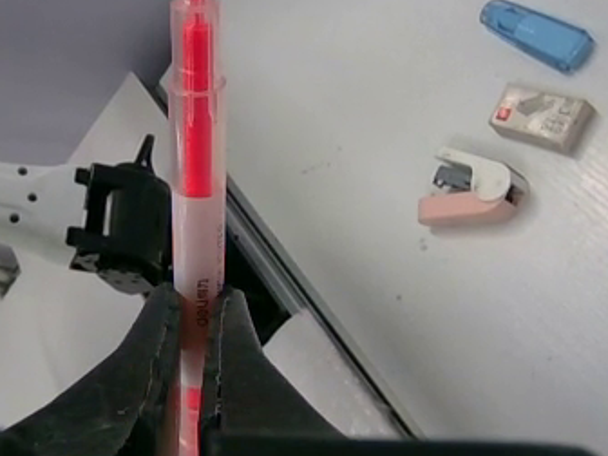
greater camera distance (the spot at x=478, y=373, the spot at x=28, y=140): the spot at x=28, y=140
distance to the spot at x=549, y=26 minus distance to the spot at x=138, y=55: -31.7 cm
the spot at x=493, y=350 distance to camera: 44.6 cm
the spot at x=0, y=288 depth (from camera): 83.6 cm
